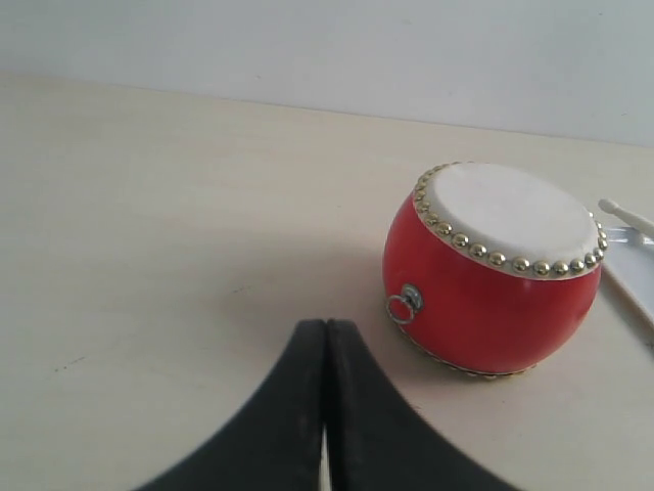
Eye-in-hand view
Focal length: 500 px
[INFO] depth at the surface at (292, 77): 66 cm.
[INFO] camera range to the red drum seen at (494, 277): 28 cm.
[INFO] the surface at (462, 33) distance from lens: 63 cm.
[INFO] the surface at (293, 460) depth value: 6 cm.
[INFO] less depth (the surface at (185, 159) vs the surface at (600, 86)): The surface at (185, 159).
[INFO] 3D dist the red drum seen at (494, 277) to the surface at (313, 82): 45 cm.
[INFO] true distance the surface at (462, 33) to the surface at (293, 460): 65 cm.
